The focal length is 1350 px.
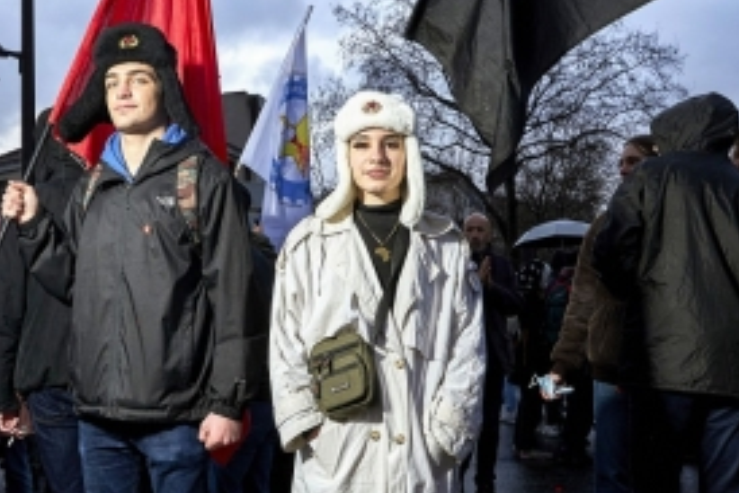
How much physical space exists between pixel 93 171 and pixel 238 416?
110cm

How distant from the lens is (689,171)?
4.96 metres

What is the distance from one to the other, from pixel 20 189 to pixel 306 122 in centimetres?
402

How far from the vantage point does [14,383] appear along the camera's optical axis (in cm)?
522

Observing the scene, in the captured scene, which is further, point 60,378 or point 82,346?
point 60,378

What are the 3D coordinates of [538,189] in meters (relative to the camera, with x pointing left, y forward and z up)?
(-5.80, 47.87, 1.94)

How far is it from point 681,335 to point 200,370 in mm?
1728

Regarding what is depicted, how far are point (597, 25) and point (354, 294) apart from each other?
1589 mm

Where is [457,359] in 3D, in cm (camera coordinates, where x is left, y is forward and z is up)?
(-25, 391, -33)

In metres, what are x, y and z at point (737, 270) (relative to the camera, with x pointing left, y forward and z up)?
(-1.27, 4.85, -0.09)

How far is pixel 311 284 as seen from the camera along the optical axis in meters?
3.92

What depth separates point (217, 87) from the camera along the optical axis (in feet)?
18.1

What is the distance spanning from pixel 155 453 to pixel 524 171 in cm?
4177

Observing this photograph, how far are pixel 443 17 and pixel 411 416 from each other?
1.63 m

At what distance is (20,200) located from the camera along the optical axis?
4.55 metres

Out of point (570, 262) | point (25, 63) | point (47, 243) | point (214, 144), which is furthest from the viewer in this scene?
point (25, 63)

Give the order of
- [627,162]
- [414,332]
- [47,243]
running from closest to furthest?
[414,332], [47,243], [627,162]

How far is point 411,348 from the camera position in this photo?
384cm

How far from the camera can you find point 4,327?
5349 mm

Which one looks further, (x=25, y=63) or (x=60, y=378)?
(x=25, y=63)

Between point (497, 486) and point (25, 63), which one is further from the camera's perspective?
point (25, 63)

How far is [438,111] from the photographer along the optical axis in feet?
137

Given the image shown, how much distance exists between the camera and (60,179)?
493cm
